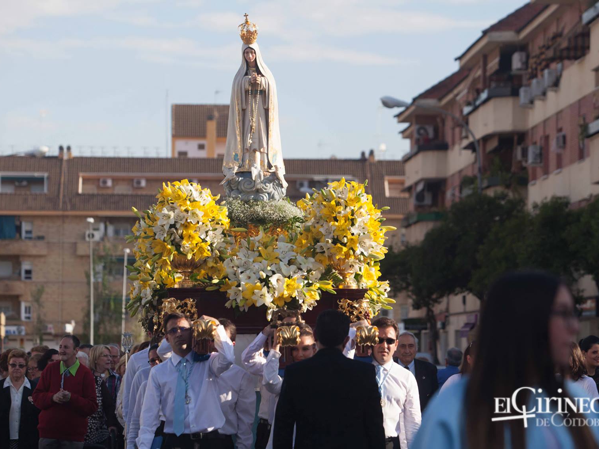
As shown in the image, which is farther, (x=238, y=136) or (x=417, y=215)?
(x=417, y=215)

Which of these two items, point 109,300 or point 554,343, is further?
point 109,300

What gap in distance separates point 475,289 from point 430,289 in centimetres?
603

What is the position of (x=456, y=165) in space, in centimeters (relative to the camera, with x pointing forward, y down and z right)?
(5490, -253, 678)

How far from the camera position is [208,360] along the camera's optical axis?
8812 mm

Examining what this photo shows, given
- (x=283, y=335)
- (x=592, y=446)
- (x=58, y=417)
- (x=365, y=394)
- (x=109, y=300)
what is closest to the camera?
(x=592, y=446)

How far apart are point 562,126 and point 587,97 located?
10.9 ft

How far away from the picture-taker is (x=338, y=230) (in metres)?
11.3

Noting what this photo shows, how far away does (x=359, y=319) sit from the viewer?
37.3 feet

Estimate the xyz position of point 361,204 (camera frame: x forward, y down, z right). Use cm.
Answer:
(1138, -18, 55)

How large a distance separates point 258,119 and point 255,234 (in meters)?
1.65

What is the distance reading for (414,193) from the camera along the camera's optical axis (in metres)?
60.2

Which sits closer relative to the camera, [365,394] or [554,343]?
[554,343]

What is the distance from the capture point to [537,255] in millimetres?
30613

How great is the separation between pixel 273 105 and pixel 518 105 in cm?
3181

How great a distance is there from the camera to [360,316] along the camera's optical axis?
11.4 m

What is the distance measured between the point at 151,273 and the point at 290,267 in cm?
148

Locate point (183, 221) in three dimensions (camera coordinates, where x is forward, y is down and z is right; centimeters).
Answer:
(1136, -3, -103)

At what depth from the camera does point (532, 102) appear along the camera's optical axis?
42670mm

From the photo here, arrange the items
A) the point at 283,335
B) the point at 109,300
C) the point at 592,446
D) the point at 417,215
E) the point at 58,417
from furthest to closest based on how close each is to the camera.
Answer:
the point at 109,300 → the point at 417,215 → the point at 58,417 → the point at 283,335 → the point at 592,446

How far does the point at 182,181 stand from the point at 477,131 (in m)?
36.5

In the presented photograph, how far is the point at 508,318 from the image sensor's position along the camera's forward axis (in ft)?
11.4

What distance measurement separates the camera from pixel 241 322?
11.4m
